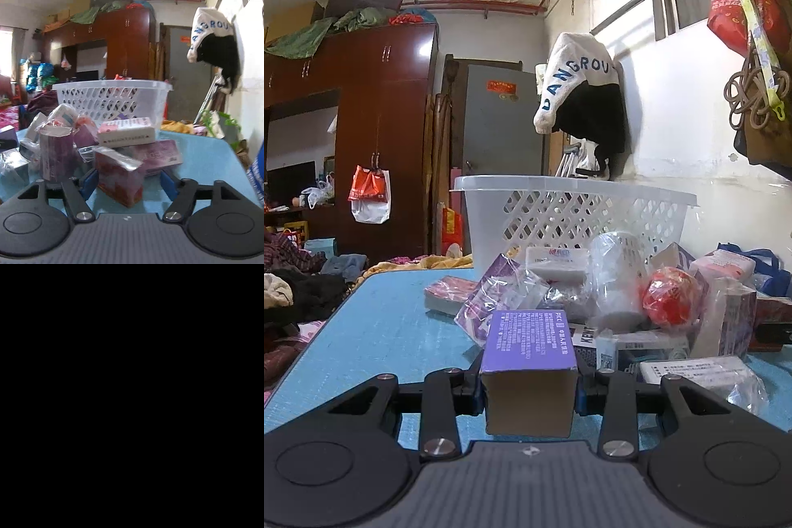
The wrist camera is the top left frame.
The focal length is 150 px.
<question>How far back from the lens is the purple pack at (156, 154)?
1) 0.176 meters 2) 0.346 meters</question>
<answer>1)</answer>
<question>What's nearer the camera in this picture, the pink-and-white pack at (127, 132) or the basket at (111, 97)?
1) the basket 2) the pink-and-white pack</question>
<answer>2)</answer>
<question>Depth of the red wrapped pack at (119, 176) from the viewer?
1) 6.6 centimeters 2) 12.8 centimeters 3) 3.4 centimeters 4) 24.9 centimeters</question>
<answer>2)</answer>
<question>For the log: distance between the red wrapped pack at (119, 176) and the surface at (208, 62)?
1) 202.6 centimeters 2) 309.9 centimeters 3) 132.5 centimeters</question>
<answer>3)</answer>
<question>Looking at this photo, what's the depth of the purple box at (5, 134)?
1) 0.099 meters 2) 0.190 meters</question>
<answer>2)</answer>
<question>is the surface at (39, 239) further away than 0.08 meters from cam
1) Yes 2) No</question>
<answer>2)</answer>
